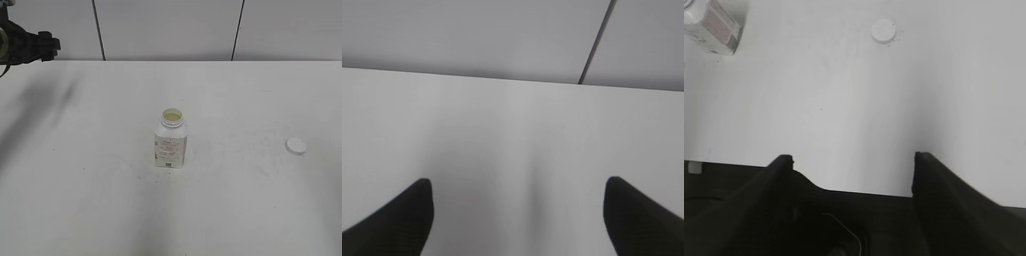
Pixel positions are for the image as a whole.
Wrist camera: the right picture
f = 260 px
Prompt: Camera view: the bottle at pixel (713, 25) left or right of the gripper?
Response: left

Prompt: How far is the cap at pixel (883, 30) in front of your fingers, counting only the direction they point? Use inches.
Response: ~13.4 inches

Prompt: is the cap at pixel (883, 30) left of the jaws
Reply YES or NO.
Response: NO

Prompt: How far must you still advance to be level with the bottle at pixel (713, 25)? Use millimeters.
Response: ~300 millimeters

